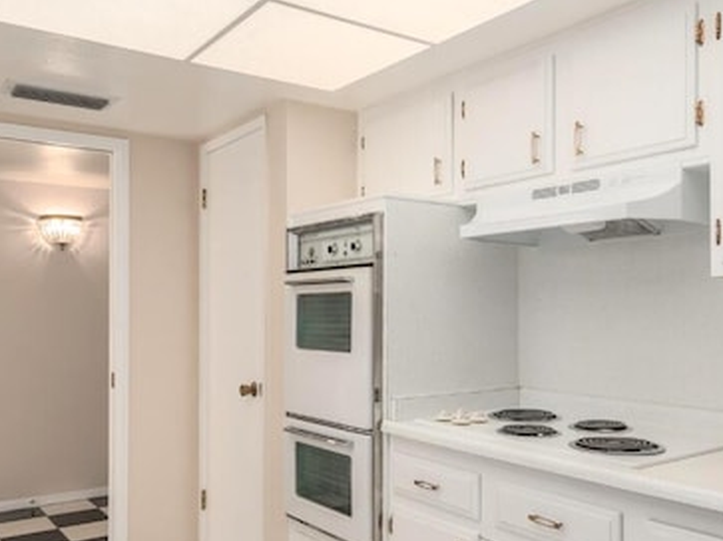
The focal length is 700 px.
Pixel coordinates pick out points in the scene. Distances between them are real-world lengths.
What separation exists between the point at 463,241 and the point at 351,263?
438 mm

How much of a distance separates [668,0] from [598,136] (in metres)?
0.42

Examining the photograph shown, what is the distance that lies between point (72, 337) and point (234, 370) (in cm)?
195

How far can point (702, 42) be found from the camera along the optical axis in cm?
191

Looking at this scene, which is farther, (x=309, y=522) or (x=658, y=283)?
(x=309, y=522)

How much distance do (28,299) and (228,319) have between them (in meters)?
1.95

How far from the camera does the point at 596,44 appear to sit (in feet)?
7.21

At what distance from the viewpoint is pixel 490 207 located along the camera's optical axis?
8.17 feet

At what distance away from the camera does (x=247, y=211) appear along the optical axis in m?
3.30

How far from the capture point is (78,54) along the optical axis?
2533mm

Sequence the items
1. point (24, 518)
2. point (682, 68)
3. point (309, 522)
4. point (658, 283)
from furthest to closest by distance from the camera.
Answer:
point (24, 518) > point (309, 522) > point (658, 283) > point (682, 68)

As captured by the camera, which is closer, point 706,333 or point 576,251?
point 706,333

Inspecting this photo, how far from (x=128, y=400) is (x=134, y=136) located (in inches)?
53.2

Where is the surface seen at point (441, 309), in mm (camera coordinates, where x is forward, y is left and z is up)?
(2570, -294, -144)

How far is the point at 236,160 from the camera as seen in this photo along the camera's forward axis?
342 cm

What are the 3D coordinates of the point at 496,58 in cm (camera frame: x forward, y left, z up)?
(255, -49, 77)

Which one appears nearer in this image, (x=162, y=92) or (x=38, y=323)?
(x=162, y=92)

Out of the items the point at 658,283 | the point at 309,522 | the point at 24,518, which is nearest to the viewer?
the point at 658,283

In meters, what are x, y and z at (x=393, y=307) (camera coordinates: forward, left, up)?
(2.46, -0.11, -0.13)

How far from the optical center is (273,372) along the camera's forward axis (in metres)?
3.05

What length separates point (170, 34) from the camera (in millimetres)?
2390

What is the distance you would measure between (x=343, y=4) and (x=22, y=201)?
3.28 m

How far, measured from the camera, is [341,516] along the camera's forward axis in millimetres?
2572
